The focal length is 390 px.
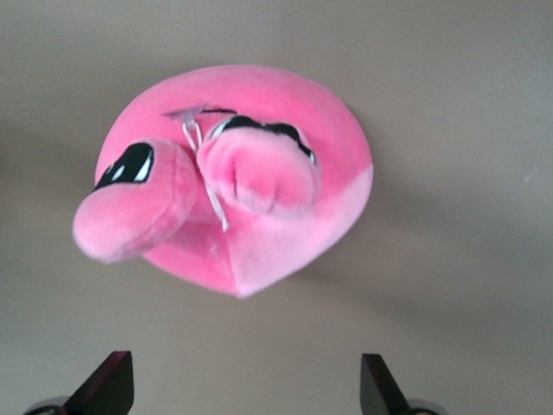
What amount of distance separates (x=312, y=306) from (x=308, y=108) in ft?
0.71

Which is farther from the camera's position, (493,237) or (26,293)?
(26,293)

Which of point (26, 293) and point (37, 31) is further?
point (26, 293)

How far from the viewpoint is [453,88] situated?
0.30m

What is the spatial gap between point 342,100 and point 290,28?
2.65 inches

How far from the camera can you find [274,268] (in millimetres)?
230

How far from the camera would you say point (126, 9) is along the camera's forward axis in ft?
1.01

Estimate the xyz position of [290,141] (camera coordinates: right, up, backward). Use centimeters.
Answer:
(0.6, 2.7, -16.3)

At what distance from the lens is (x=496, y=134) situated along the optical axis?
0.31 metres

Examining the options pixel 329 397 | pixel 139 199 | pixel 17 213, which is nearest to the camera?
pixel 139 199

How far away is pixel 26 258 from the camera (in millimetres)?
395

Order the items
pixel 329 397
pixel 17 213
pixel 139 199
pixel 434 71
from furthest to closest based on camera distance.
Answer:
pixel 329 397, pixel 17 213, pixel 434 71, pixel 139 199

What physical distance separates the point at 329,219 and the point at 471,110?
164 mm

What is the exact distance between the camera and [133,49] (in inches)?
12.49

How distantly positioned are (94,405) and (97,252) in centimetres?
6.0

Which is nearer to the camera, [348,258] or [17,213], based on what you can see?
[348,258]

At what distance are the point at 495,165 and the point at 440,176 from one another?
43mm

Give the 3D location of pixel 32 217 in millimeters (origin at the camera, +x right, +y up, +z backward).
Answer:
(-239, -9, -378)

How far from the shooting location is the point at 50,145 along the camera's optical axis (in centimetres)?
35.2

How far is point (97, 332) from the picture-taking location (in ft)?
1.36

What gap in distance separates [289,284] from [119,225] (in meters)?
0.24

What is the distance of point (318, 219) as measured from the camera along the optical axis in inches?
8.81

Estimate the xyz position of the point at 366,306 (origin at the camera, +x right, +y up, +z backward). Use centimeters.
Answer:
(8.6, -9.5, -36.8)
